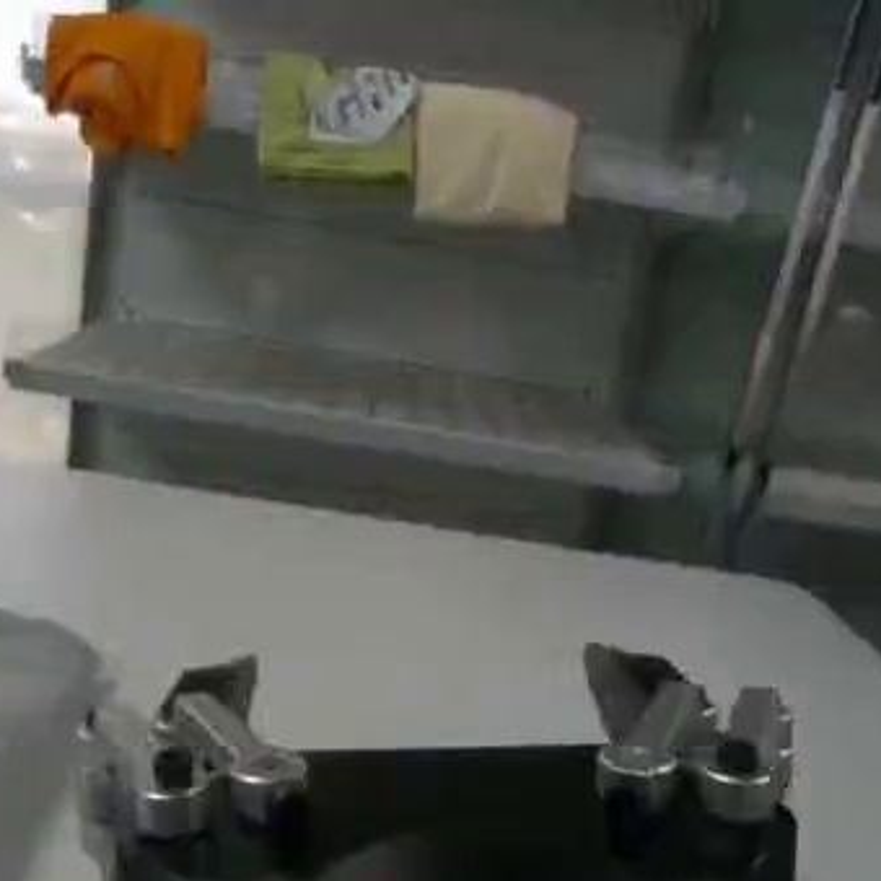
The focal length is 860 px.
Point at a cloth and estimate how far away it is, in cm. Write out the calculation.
Position in the image: (123, 58)
Edges: (45, 84), (203, 84)
Apparent size = 203 - 45 = 158 px
Real size ≈ 19.1 cm
Depth = focal length * real size / apparent size = 860 * 19.1 / 158 = 104.0 cm
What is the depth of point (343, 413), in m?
1.139
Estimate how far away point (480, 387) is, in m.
1.405
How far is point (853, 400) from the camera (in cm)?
149.1
